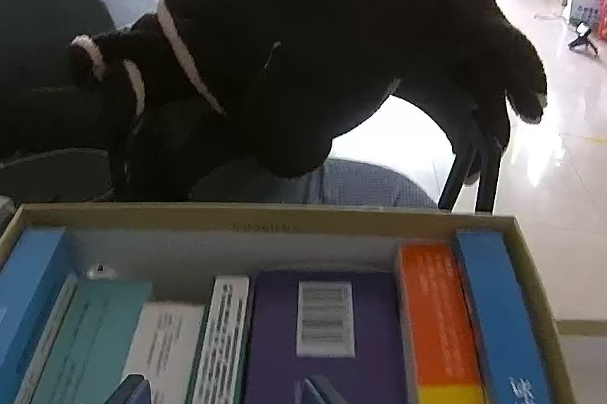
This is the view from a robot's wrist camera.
Of two statements, 'the beige box at pixel x=505, y=223 is left of the centre' and 'the beige box at pixel x=505, y=223 is right of the centre', which is true, the first or the second?
=> the second
Would pulling the beige box at pixel x=505, y=223 to the left bring it closer to the centre of the photo?
=> yes
